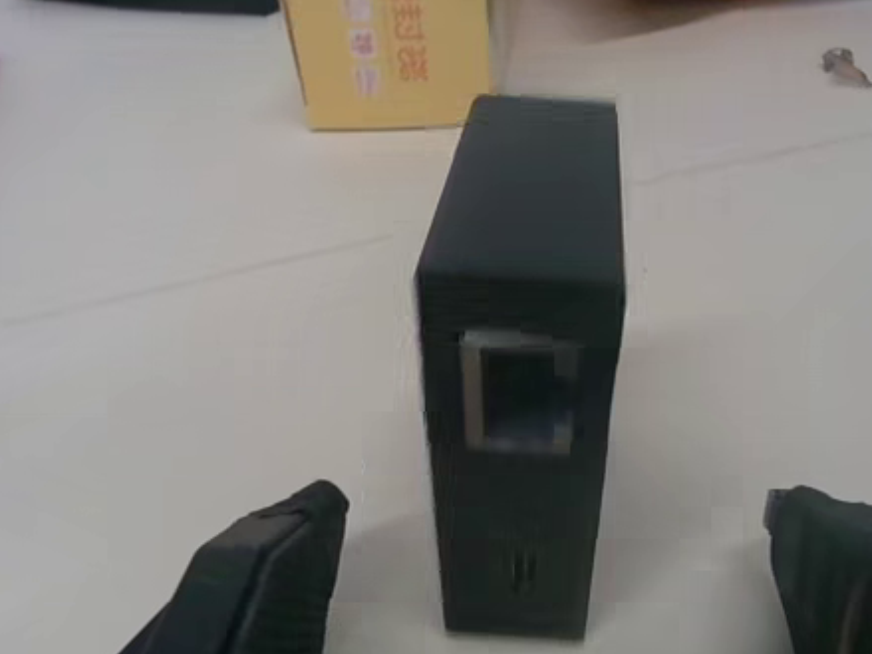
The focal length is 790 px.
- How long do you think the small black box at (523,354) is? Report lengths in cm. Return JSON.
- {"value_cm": 7.0}
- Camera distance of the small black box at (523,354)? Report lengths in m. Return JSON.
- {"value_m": 0.073}
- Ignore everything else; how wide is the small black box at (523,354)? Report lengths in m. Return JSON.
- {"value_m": 0.018}
